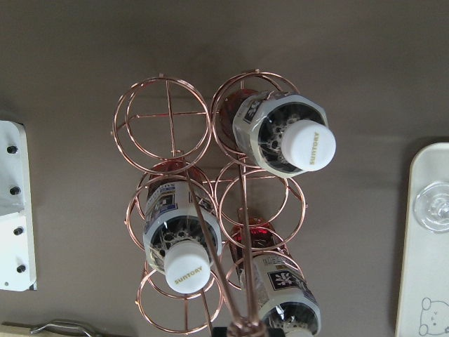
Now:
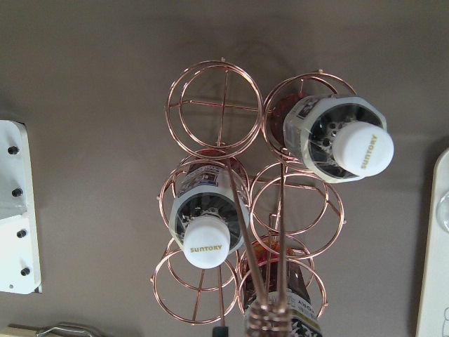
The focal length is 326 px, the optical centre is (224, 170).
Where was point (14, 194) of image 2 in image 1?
[12, 193]
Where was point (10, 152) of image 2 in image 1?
[9, 151]
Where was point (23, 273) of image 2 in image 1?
[19, 270]
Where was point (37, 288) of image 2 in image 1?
[32, 286]
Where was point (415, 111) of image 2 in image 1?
[392, 115]
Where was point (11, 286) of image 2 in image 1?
[6, 284]
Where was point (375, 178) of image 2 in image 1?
[357, 176]
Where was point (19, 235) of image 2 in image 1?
[16, 232]
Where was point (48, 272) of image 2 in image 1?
[44, 270]
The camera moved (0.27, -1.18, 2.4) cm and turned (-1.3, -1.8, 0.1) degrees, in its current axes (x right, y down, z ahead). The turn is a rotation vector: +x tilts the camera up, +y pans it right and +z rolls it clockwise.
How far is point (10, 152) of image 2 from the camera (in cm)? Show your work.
In image 1: (9, 151)
Lens distortion: small
Without the rotation = (9, 151) rotated by (1.3, 1.8, -0.1) degrees = (23, 144)
Shift in x = 23 - 10 = 13 px
Pixels from centre = 23 - 224 = -201 px
Depth = (focal length * move right - pixels from centre * move ahead) / shift = (326 * 0.27 - (-201) * 2.4) / 13 = (88.02 - (-482.4)) / 13 = 570.42 / 13 = 43.9 cm
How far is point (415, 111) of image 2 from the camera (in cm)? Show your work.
In image 1: (392, 115)
Lens distortion: small
Without the rotation = (392, 115) rotated by (1.3, 1.8, -0.1) degrees = (406, 106)
Shift in x = 406 - 415 = -9 px, too small to triangulate
Depth by eye ~ 37.9 cm
